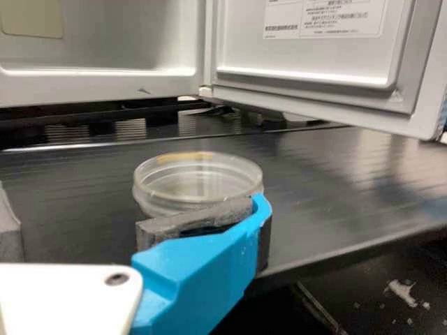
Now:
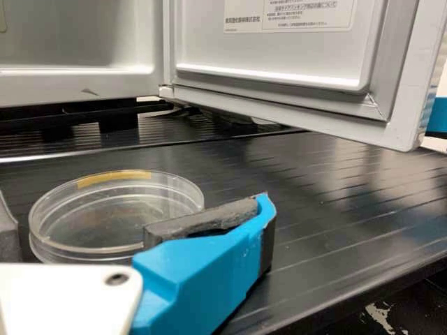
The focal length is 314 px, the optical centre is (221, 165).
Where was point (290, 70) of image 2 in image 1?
[324, 71]
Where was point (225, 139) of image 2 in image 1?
[259, 133]
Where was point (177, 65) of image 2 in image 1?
[218, 67]
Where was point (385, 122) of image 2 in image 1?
[409, 115]
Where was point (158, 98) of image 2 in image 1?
[197, 97]
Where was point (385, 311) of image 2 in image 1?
[408, 287]
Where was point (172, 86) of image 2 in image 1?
[211, 86]
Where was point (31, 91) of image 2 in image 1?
[98, 86]
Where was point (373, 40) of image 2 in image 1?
[399, 45]
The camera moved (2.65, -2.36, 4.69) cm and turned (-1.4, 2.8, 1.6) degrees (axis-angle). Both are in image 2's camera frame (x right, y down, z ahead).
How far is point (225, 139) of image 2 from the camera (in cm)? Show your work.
Same point in image 1: (259, 133)
Lens distortion: small
Corrected for the turn = (259, 133) rotated by (1.4, -2.8, -1.6) degrees = (243, 125)
Parallax in x = 243 - 225 = 18 px
Pixels from centre = 243 - 221 = 22 px
Depth = (focal length · move right - pixels from centre · move ahead) / parallax = (314 · 2.65 - 22 · 4.69) / 18 = (832.1 - 103.18) / 18 = 728.92 / 18 = 40.5 cm
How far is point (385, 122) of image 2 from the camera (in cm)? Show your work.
Same point in image 1: (409, 115)
Lens distortion: small
Corrected for the turn = (409, 115) rotated by (1.4, -2.8, -1.6) degrees = (388, 104)
Parallax in y = 104 - 122 = -18 px
Pixels from centre = 104 - 165 = -61 px
Depth = (focal length · move down - pixels from centre · move ahead) / parallax = (314 · (-2.36) - (-61) · 4.69) / (-18) = (-741.04 - (-286.09)) / (-18) = -454.95 / (-18) = 25.3 cm
